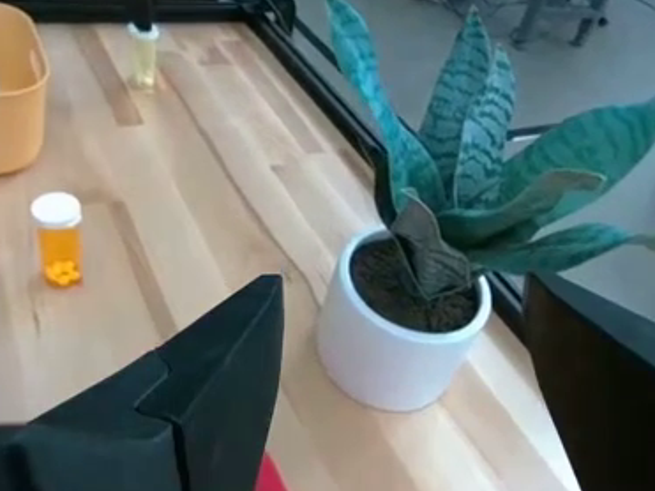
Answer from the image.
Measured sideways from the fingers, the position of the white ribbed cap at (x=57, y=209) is seven inches to the left.
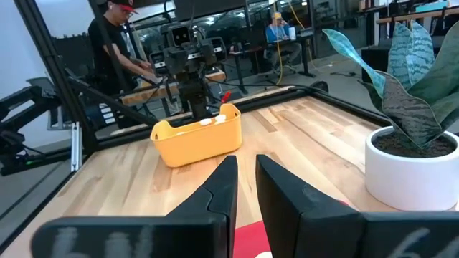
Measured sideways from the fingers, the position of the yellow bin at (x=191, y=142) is three inches to the left.
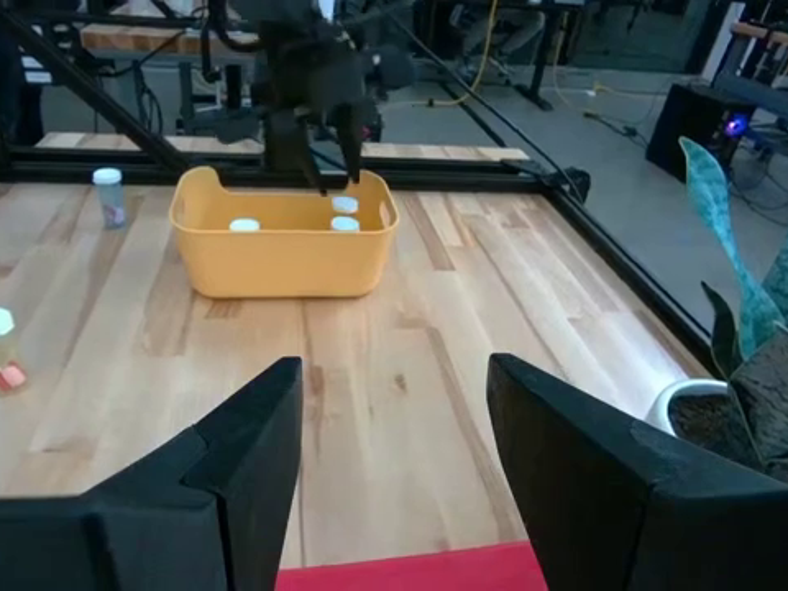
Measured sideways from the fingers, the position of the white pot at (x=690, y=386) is eight inches to the right.
